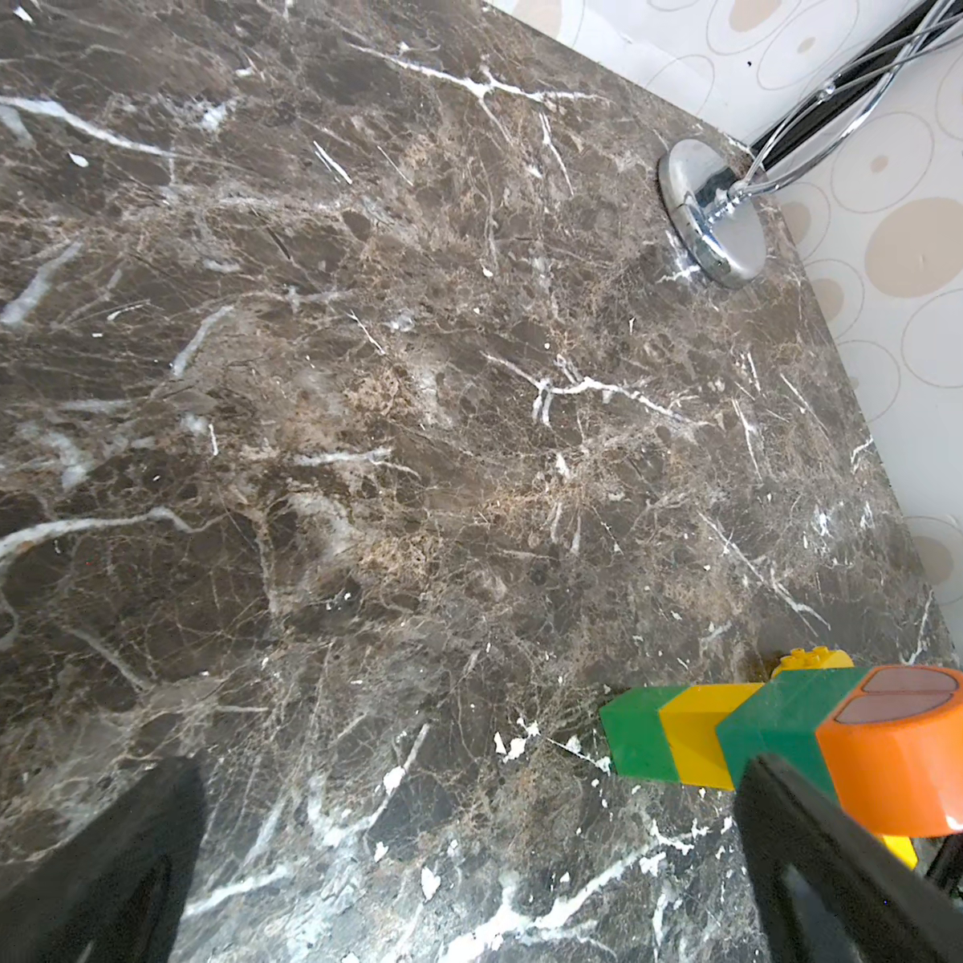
To reach the orange dome, the hand has to go right.
The orange dome appears at a camera distance of 0.168 m.
